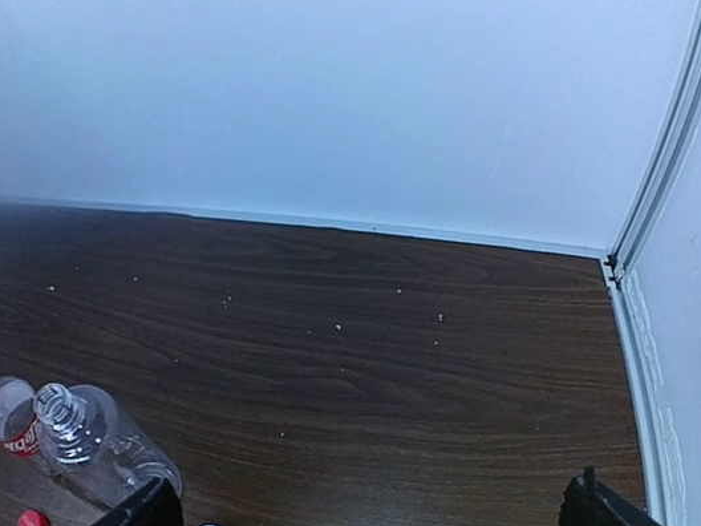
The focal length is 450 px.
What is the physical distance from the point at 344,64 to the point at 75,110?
0.424m

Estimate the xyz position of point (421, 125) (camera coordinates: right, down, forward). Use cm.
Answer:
(8.3, -16.2, 51.1)

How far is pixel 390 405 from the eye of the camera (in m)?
0.415

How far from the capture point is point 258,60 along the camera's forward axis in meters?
0.488

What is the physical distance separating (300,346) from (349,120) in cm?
26.9

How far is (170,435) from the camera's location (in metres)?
0.394

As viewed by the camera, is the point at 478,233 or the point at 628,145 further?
the point at 478,233

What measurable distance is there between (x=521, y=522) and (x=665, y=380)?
25.2 centimetres

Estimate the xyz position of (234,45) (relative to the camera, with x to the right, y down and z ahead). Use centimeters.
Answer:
(-13.8, -25.5, 47.8)

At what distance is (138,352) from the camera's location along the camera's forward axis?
46.2 centimetres

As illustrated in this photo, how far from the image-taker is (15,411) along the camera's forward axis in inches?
11.52

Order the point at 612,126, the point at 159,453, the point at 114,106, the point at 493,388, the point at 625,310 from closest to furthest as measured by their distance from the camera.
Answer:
the point at 159,453 → the point at 493,388 → the point at 612,126 → the point at 625,310 → the point at 114,106

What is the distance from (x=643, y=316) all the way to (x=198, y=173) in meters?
0.637

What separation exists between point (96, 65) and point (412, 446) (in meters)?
0.616

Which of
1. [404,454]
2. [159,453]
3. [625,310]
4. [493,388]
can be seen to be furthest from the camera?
[625,310]

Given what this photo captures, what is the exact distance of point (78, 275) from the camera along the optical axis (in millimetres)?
555

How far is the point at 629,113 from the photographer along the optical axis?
43.7 cm

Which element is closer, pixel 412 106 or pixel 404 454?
pixel 404 454

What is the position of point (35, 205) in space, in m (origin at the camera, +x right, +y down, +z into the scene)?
(-0.586, -0.109, 0.693)

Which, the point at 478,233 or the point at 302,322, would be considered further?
the point at 478,233

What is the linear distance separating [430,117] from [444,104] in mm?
23

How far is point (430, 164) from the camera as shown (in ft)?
1.779

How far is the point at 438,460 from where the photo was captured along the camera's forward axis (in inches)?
14.65
